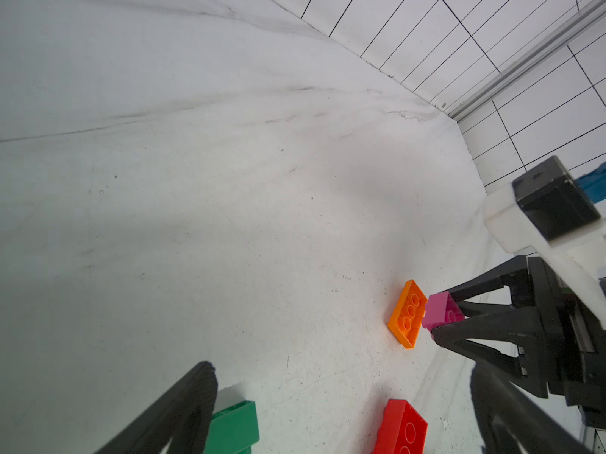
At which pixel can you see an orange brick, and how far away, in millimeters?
[408, 314], 254 millimeters

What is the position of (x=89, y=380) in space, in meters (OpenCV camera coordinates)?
(-0.099, 0.067, 0.136)

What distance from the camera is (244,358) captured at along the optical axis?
0.17 meters

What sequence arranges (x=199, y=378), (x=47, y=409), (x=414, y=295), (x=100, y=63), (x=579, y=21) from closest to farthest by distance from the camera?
(x=199, y=378) → (x=47, y=409) → (x=100, y=63) → (x=414, y=295) → (x=579, y=21)

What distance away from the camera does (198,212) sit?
0.630 ft

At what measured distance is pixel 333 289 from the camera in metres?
0.23

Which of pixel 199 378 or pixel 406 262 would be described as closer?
pixel 199 378

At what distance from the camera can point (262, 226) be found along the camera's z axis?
8.43 inches

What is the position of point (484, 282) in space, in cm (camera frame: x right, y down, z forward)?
(15.0, 4.3, 19.2)

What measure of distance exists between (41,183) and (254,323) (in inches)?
5.33

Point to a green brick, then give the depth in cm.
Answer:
(234,428), 14.4 cm

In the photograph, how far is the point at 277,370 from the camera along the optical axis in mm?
179

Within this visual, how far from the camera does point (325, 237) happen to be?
0.25 metres

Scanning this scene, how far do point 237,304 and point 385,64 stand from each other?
1.733 ft

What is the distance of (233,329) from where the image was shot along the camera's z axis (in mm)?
175

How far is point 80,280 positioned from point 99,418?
0.205 feet

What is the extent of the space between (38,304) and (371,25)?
0.53 metres

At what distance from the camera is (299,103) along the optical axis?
0.30m
